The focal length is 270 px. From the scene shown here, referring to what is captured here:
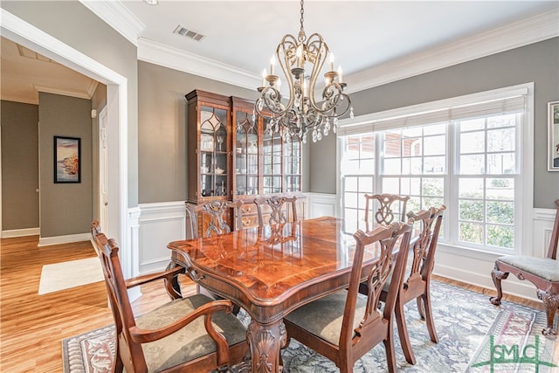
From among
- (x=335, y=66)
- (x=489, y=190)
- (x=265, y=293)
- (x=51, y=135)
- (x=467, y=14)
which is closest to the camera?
(x=265, y=293)

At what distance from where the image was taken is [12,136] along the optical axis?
555 centimetres

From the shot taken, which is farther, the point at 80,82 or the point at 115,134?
the point at 80,82

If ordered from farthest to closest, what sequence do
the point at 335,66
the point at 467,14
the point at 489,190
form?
the point at 335,66
the point at 489,190
the point at 467,14

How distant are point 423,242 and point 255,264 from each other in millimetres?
1197

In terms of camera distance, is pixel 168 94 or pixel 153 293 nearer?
pixel 153 293

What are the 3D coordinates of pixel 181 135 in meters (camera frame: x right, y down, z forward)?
(-1.33, -0.68, 3.68)

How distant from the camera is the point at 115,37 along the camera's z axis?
8.77 feet

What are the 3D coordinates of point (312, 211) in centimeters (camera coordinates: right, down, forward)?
(63, 49, 524)

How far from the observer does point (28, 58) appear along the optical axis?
3689mm

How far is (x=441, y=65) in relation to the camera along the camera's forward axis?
3445mm

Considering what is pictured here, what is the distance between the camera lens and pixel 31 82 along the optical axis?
462 centimetres

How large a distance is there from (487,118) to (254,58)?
2.98 metres

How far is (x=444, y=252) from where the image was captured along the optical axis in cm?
353

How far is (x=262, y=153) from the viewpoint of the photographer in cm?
416

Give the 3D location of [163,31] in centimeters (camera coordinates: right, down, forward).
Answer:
(-130, -173, 305)

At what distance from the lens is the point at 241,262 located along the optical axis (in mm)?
1615

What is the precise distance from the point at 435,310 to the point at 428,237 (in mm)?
1129

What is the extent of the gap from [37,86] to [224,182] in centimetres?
400

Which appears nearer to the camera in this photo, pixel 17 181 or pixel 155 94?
pixel 155 94

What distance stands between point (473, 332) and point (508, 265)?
2.58ft

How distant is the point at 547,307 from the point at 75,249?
6315mm

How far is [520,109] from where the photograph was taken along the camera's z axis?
2.89 m
